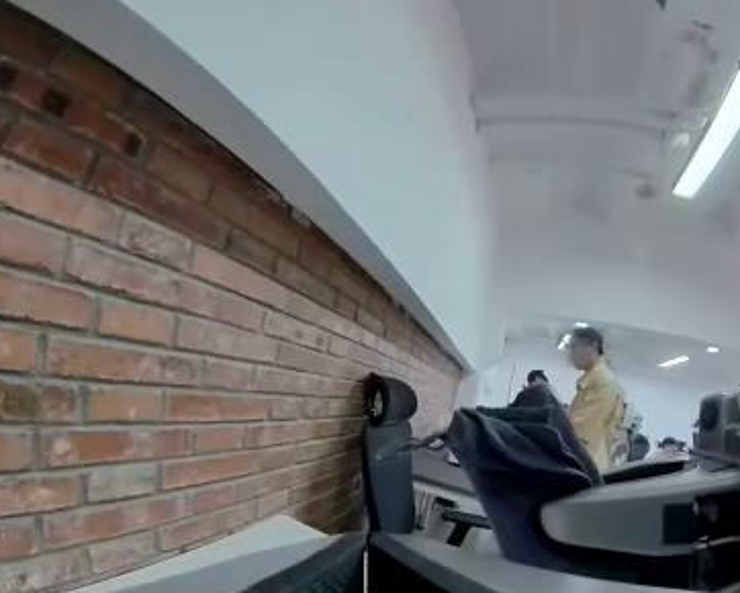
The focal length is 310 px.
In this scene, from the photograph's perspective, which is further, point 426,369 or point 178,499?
point 426,369

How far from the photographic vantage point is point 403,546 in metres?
0.079

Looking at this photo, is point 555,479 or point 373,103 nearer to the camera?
point 555,479

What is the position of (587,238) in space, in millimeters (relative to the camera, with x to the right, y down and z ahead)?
(2198, -701, 2911)

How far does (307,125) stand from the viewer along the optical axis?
479 millimetres

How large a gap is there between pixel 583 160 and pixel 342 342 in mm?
2471

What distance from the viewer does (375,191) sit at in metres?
0.696

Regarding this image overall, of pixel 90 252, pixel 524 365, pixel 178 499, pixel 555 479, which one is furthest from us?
pixel 524 365

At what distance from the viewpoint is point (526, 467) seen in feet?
0.393

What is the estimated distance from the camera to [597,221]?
2.899m

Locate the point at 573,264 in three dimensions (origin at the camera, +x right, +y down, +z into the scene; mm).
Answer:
(2044, -411, 2924)

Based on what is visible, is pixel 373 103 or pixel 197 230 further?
pixel 373 103

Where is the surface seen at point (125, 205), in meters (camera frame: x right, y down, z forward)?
(-0.317, -0.139, 0.358)

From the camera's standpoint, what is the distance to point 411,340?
4.741 feet

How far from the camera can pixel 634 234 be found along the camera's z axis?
271.7 cm

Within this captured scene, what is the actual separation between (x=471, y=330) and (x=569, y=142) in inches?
62.42

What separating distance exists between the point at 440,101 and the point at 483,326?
204.6 centimetres

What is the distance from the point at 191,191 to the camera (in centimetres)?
45.1

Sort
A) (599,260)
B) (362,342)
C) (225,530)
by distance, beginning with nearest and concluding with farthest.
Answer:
(225,530) < (362,342) < (599,260)

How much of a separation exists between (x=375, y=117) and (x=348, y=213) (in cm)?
25.7

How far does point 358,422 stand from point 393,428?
0.420 ft

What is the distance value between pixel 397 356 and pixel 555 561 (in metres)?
1.192

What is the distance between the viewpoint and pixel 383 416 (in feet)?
2.804
